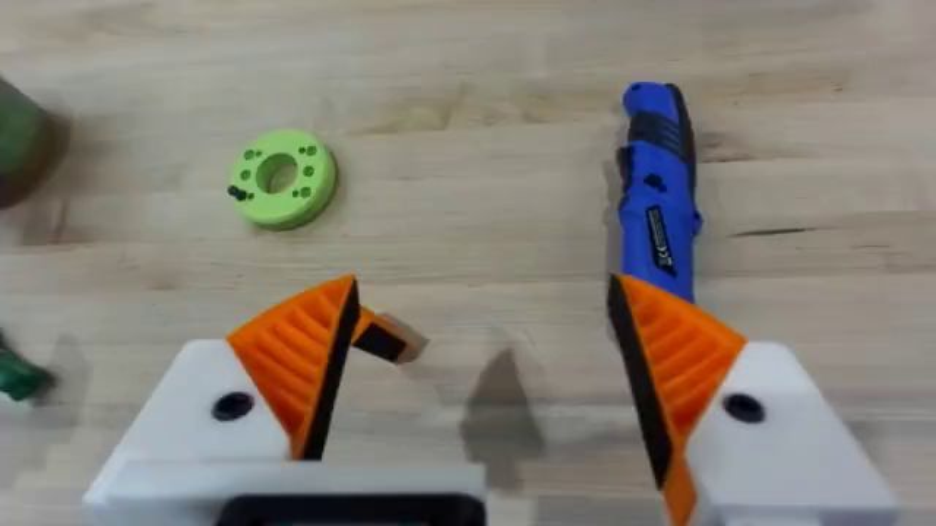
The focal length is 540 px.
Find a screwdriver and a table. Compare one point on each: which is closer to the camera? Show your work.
Screwdriver: pixel (660, 190), depth ~ 36.7 cm
Table: pixel (483, 174), depth ~ 43.8 cm
Compare the depths: 36.7 < 43.8
Closer: screwdriver
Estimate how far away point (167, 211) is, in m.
0.479
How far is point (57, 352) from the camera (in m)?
0.452
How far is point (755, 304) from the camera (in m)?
0.371
